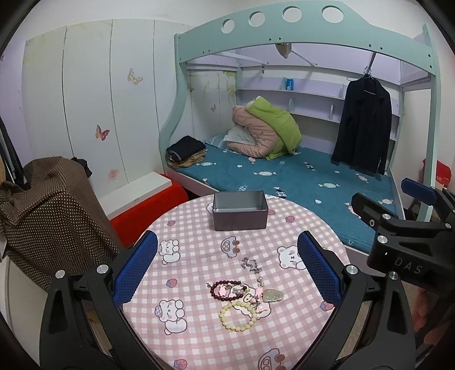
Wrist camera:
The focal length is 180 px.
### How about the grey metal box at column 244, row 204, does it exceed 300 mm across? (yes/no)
No

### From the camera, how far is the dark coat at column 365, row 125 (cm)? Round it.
The camera is 106 cm from the dark coat at column 365, row 125.

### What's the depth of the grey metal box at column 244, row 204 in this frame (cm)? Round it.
Estimated at 53 cm.

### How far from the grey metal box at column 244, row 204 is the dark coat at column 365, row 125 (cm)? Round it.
Roughly 133 cm.

